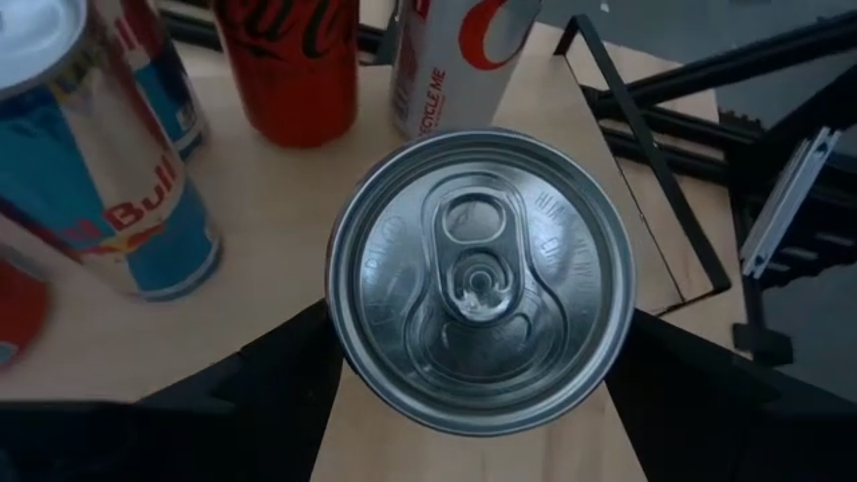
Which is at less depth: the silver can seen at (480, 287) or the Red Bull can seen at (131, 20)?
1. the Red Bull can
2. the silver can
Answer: 2.
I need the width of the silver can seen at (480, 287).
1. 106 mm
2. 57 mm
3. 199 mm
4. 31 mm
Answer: 2.
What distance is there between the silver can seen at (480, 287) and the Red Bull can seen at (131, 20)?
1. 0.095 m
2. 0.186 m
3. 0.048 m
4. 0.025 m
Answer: 2.
